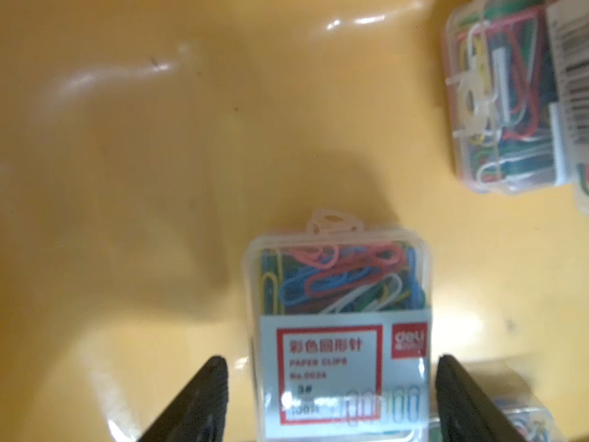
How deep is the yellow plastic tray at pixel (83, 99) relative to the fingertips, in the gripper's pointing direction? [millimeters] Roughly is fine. Along where the gripper points, the separation between its tips and the yellow plastic tray at pixel (83, 99) is 30 millimeters.
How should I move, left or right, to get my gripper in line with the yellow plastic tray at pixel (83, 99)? To center on the yellow plastic tray at pixel (83, 99), the arm must translate left.
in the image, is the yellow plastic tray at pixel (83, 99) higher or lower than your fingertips In the image, the yellow plastic tray at pixel (83, 99) appears higher than the fingertips.
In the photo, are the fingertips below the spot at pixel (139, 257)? Yes.
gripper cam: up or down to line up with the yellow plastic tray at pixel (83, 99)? In this camera frame, the fingers aim at the yellow plastic tray at pixel (83, 99) once they move up.
